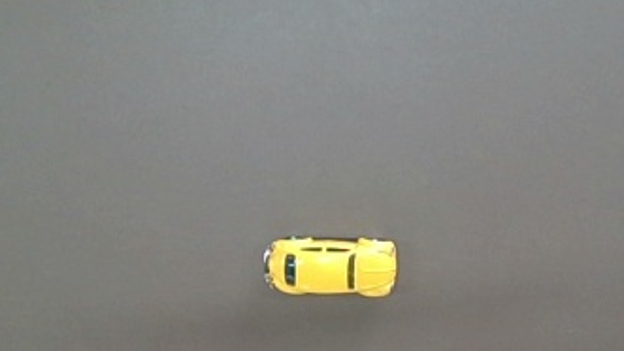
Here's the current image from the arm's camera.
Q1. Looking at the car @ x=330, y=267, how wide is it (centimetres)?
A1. 4.7 cm.

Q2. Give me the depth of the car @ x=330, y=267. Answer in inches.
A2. 23.4 in.

